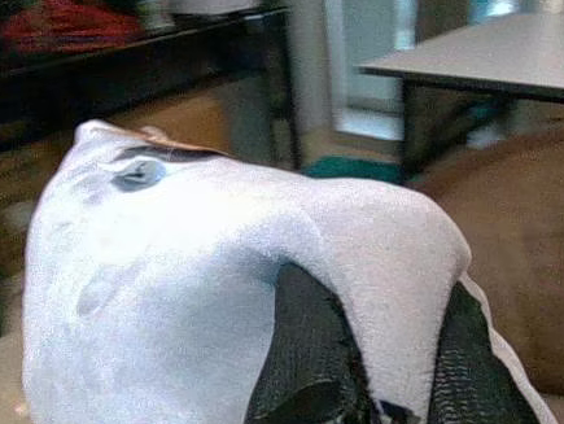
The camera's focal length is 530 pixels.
From the viewpoint of this photo, the grey pillow at (191, 309) is 4.3 in away.
The real-world distance between point (462, 341) and the grey pillow at (191, 309) is approximately 2.4 in.
Measured point to point, point (81, 280) and point (94, 420) are 1.6 in apart.
